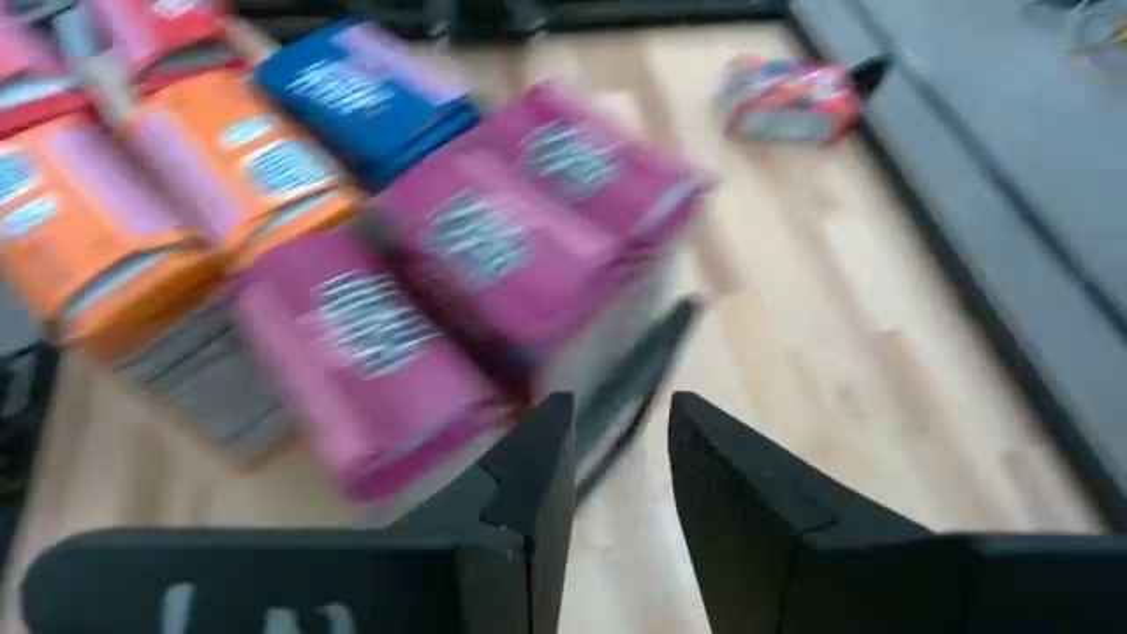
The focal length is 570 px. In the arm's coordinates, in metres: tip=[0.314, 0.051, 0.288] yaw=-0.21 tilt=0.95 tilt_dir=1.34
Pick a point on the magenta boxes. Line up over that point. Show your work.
Magenta boxes: at (478, 249)
Going straight down, the gripper lands at: (573, 613)
Offset right in the image ≈ -0.037 m
Offset up in the image ≈ 0.060 m
Image right, in the arm's axes = (cos(yaw), sin(yaw)) = (cos(-0.21), sin(-0.21)) = (0.978, -0.208)
Image up, in the arm's axes = (-sin(yaw), cos(yaw)) = (0.208, 0.978)
Move = offset right × image right + offset up × image up = -0.037 × (0.978, -0.208) + 0.060 × (0.208, 0.978) = (-0.024, 0.066) m
Target = tip + move = (0.314, 0.051) + (-0.024, 0.066) = (0.290, 0.117) m
Length of the move = √((-0.024)² + 0.066²) = 0.070 m
Lined up to begin with (within 0.02 m)? 0.070 ≥ 0.02, so no
